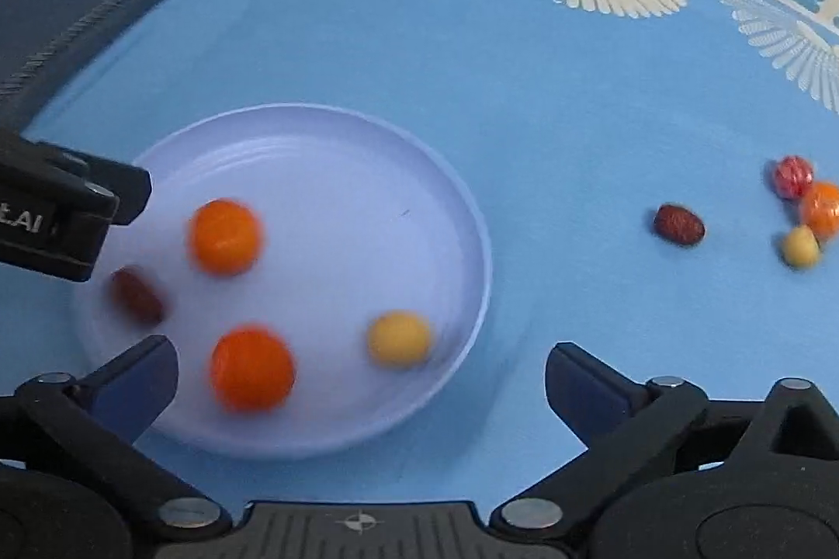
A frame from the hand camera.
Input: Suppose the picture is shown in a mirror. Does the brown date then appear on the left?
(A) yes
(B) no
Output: B
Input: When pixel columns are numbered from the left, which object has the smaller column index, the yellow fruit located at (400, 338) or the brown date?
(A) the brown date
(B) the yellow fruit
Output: A
